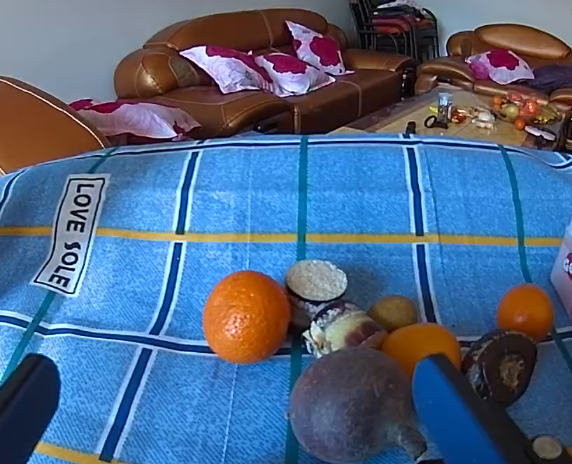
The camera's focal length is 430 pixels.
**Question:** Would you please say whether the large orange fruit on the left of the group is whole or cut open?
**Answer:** Whole and uncut

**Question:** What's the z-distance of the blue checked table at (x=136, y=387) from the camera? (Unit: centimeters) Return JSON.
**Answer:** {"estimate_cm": 19.2}

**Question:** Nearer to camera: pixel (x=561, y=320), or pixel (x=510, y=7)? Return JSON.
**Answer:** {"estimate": "pixel (x=561, y=320)"}

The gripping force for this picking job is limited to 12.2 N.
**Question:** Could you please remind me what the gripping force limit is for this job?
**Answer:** The gripping force limit for this job is 12.2 N.

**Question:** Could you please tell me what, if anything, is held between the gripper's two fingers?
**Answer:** The gripper isn't holding anything between its fingers.

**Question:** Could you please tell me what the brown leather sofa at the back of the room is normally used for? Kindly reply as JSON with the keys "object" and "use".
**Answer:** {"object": "brown leather sofa", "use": "sitting and relaxing on"}

